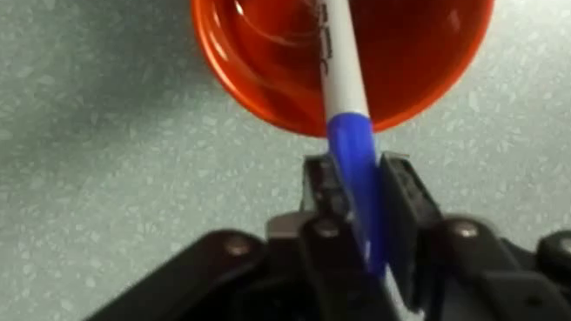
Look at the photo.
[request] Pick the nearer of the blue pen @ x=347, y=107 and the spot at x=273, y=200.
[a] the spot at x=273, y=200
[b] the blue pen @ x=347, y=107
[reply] [b]
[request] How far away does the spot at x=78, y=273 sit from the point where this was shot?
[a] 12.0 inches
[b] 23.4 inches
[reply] [a]
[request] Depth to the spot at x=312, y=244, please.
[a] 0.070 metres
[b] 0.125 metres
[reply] [b]
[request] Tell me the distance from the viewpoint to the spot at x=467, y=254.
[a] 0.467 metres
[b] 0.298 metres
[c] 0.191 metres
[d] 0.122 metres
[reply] [d]
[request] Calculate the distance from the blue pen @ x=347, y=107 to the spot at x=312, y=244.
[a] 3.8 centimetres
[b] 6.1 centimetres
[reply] [b]
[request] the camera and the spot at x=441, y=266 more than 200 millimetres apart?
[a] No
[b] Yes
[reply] [a]
